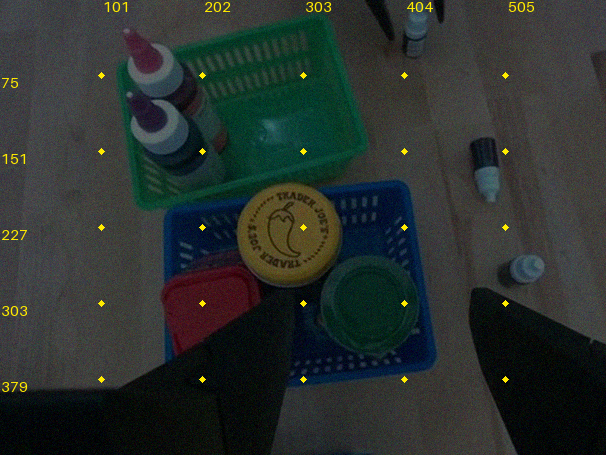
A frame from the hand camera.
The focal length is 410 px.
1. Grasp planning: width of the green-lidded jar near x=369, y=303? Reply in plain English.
4.4 centimeters, roughly.
